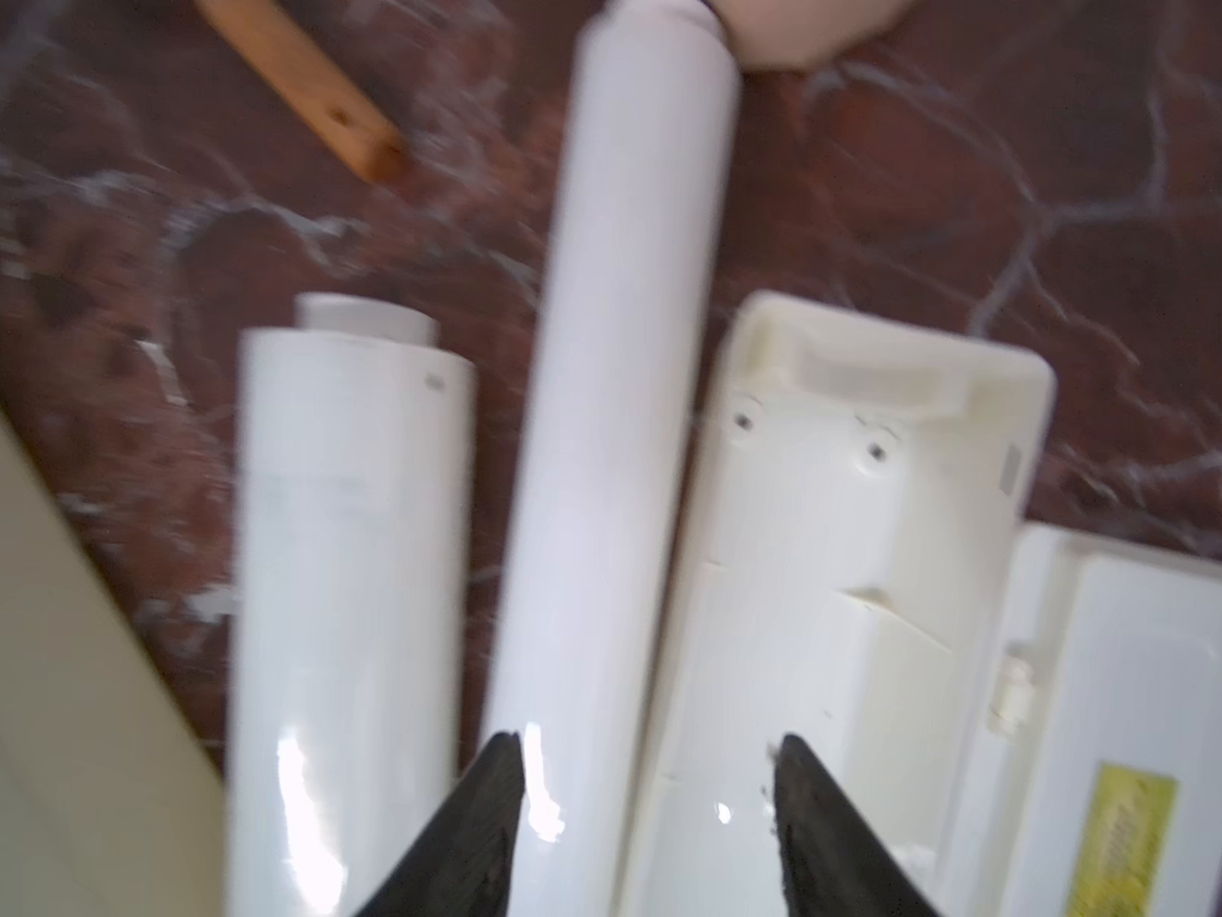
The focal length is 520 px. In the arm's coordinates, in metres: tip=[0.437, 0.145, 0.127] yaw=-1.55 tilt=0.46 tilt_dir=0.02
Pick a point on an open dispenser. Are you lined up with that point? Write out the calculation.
Open dispenser: pixel (838, 556)
Spot straight below the gripper: (645, 625)
Error right in the picture ≈ 0.079 m
Error up in the picture ≈ 0.014 m
Picture right, in the arm's axes = (cos(yaw), sin(yaw)) = (cos(-1.55), sin(-1.55)) = (0.021, -1.000)
Picture up, in the arm's axes = (-sin(yaw), cos(yaw)) = (1.000, 0.021)
Move = error right · picture right + error up · picture up = 0.079 · (0.021, -1.000) + 0.014 · (1.000, 0.021) = (0.016, -0.079) m
Target = tip + move = (0.437, 0.145) + (0.016, -0.079) = (0.453, 0.066) m
Distance to move = √(0.016² + (-0.079)²) = 0.081 m
Lined up (within 0.02 m)? 0.081 ≥ 0.02, so no
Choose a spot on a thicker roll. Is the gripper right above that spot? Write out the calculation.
Thicker roll: pixel (353, 556)
Spot straight below the gripper: (645, 625)
Error right in the picture ≈ -0.088 m
Error up in the picture ≈ 0.023 m
Picture right, in the arm's axes = (cos(yaw), sin(yaw)) = (cos(-1.55), sin(-1.55)) = (0.021, -1.000)
Picture up, in the arm's axes = (-sin(yaw), cos(yaw)) = (1.000, 0.021)
Move = error right · picture right + error up · picture up = -0.088 · (0.021, -1.000) + 0.023 · (1.000, 0.021) = (0.021, 0.088) m
Target = tip + move = (0.437, 0.145) + (0.021, 0.088) = (0.458, 0.233) m
Distance to move = √(0.021² + 0.088²) = 0.090 m
Lined up (within 0.02 m)? 0.090 ≥ 0.02, so no
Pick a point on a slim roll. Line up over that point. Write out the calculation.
Slim roll: pixel (622, 358)
Spot straight below the gripper: (645, 625)
Error right in the picture ≈ -0.007 m
Error up in the picture ≈ 0.081 m
Picture right, in the arm's axes = (cos(yaw), sin(yaw)) = (cos(-1.55), sin(-1.55)) = (0.021, -1.000)
Picture up, in the arm's axes = (-sin(yaw), cos(yaw)) = (1.000, 0.021)
Move = error right · picture right + error up · picture up = -0.007 · (0.021, -1.000) + 0.081 · (1.000, 0.021) = (0.081, 0.009) m
Target = tip + move = (0.437, 0.145) + (0.081, 0.009) = (0.518, 0.154) m
Distance to move = √(0.081² + 0.009²) = 0.081 m
Lined up to begin with (within 0.02 m)? 0.081 ≥ 0.02, so no
